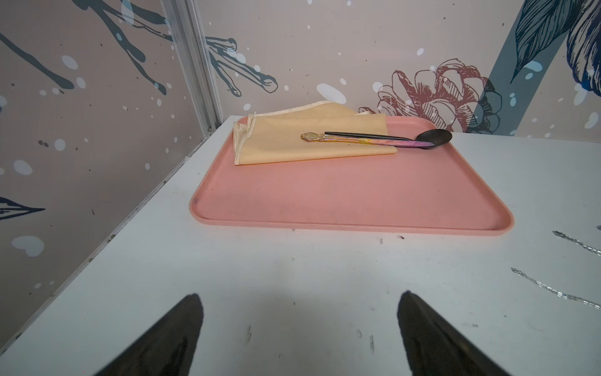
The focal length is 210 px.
Prompt: Relative to the camera, is the surface at (89, 18) farther off than the surface at (543, 306)? Return a boolean.
Response: True

Prompt: Which of the surface at (527, 246) and the surface at (334, 100) is at the front, depth-wise?
Response: The surface at (527, 246).

Prompt: Can you tell how far the surface at (376, 261) is from the camera?
Response: 21.5 cm.

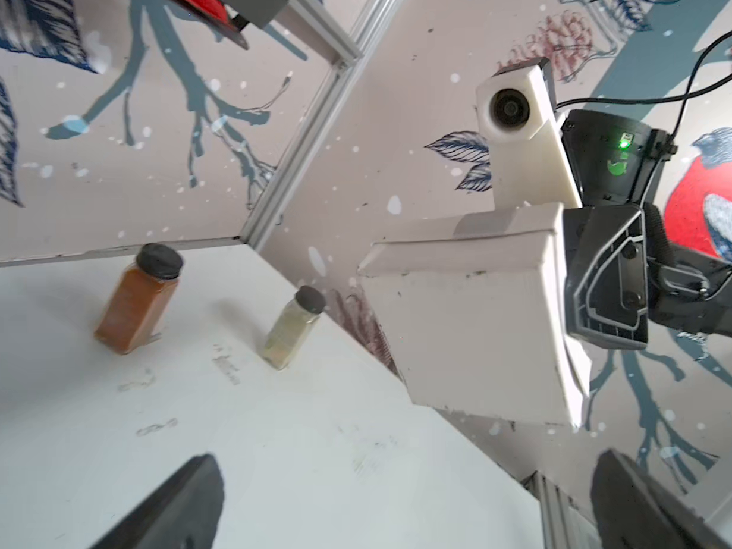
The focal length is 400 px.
Prompt: Relative to the camera, is the surface at (640, 232) farther off than the surface at (229, 351)? Return a boolean.
Response: False

Prompt: Which of the surface at (47, 279) and the surface at (713, 22) is at the front, depth-wise?
Response: The surface at (47, 279).

Prompt: Can you tell how far the surface at (79, 99) is from the camera?
Response: 46.1 cm.

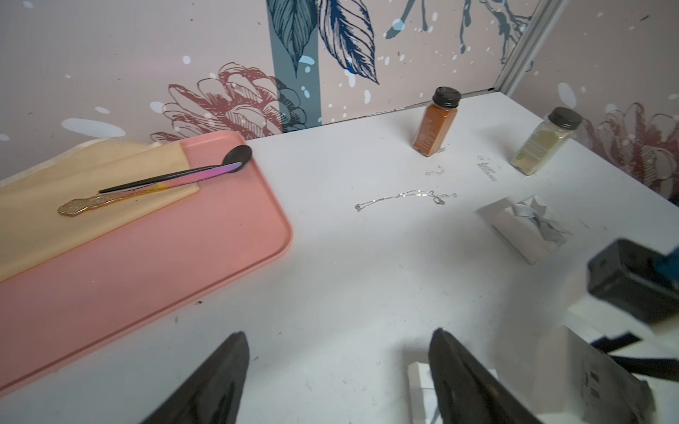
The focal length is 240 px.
Prompt: Relative to the camera, is the surface at (205, 104) farther off than the surface at (454, 254)? Return a boolean.
Response: True

Prompt: Which of the surface at (415, 340) and the surface at (312, 121) is at the front, depth-wise?
Response: The surface at (415, 340).

Prompt: Can you tell how far the surface at (518, 263) is from the camera?
Response: 33.1 cm.

